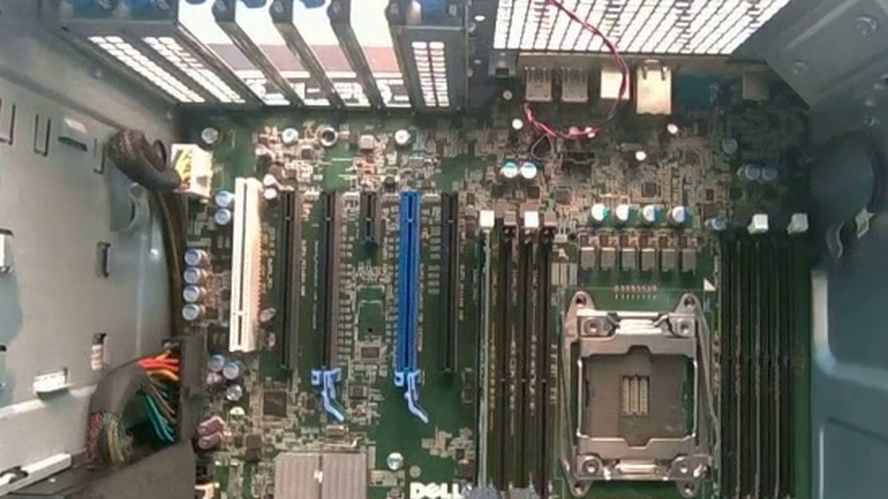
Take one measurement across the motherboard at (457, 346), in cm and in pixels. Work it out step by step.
Actual span ≈ 30.8 cm
Opposite edges: (211, 349), (808, 342)
Span in pixels = √((808 − 211)² + (349 − 342)²) = 597 px
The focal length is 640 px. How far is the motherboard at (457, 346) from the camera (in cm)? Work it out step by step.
Depth = focal length × actual span / span in pixels = 640 × 30.8 / 597 = 33.0 cm
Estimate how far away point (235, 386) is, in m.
0.325
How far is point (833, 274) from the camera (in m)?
0.318
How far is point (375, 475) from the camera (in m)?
0.325
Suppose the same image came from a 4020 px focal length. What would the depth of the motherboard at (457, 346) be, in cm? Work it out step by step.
Depth = focal length × actual span / span in pixels = 4020 × 30.8 / 597 = 207.4 cm
